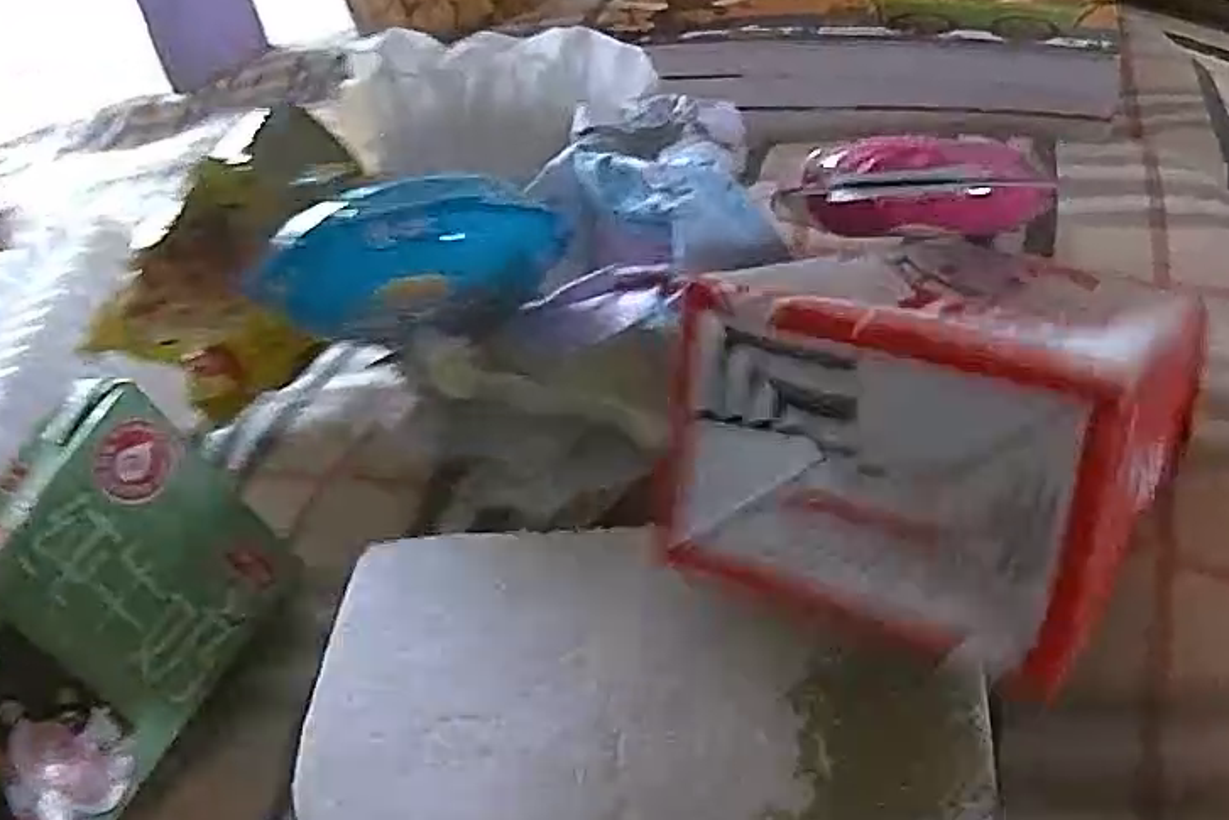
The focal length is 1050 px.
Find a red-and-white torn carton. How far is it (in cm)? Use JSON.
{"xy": [920, 470], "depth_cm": 9.8}
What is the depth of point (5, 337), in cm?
18.3
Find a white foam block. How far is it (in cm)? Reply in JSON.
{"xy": [650, 758], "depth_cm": 10.6}
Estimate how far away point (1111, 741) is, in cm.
13.1
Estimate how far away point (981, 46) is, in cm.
24.7
